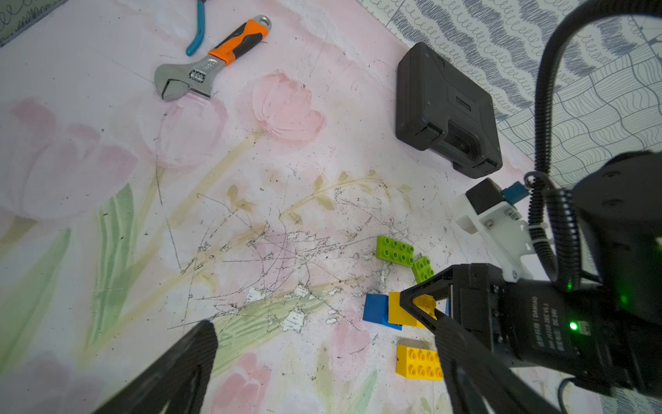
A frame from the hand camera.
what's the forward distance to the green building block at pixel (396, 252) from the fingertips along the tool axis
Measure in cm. 22 cm
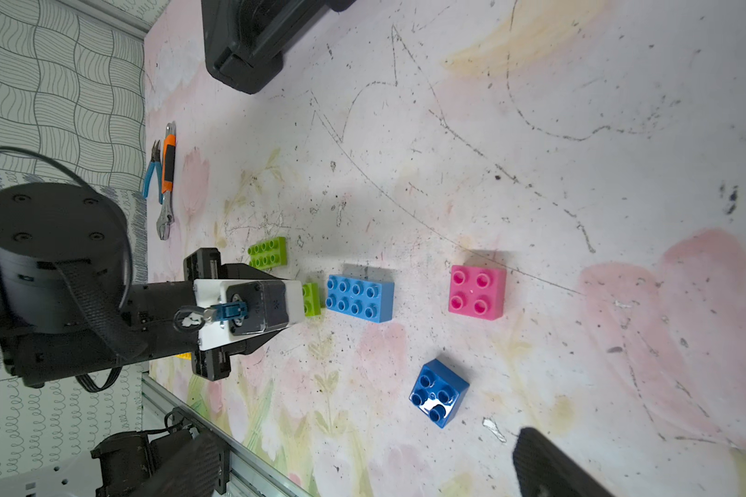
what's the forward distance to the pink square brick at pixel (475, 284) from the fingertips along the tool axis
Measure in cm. 12 cm
